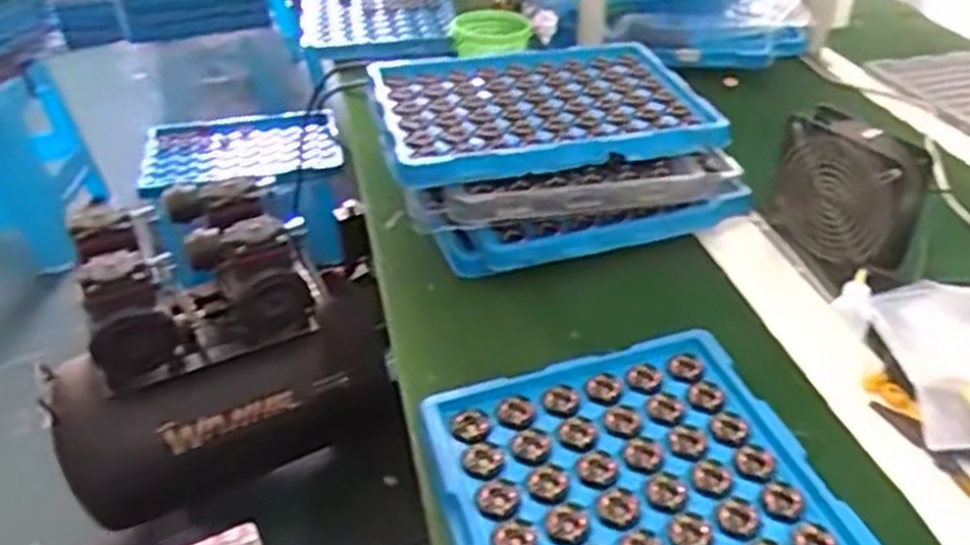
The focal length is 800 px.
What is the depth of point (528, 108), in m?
0.95
